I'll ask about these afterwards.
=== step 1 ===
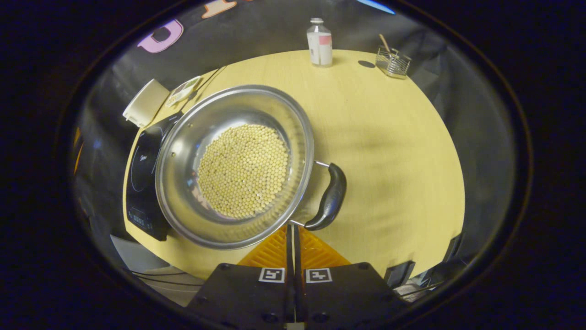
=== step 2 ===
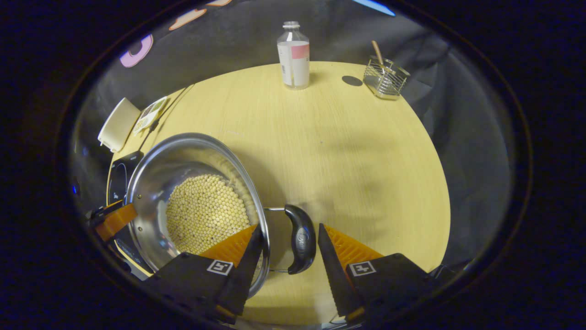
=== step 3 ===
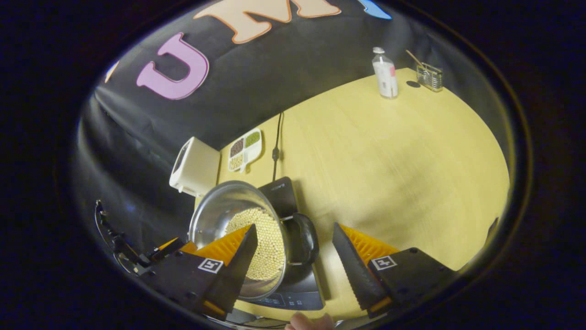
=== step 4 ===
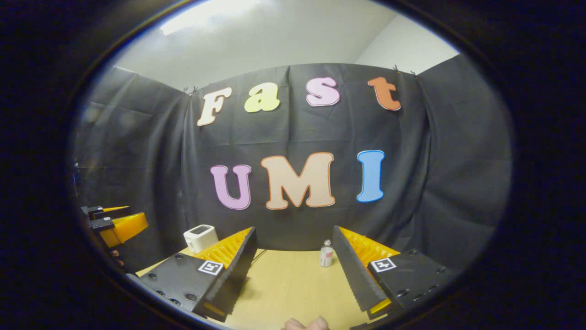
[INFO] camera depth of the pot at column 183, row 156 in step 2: 0.178 m.
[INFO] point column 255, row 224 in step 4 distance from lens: 0.784 m.
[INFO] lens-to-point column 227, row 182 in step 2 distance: 0.205 m.
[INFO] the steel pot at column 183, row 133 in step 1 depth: 0.211 m.
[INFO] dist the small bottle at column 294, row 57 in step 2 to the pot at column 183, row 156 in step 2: 0.271 m.
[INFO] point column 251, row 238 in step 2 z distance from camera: 0.114 m.
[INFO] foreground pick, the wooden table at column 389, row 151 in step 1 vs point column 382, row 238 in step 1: Point column 382, row 238 in step 1.
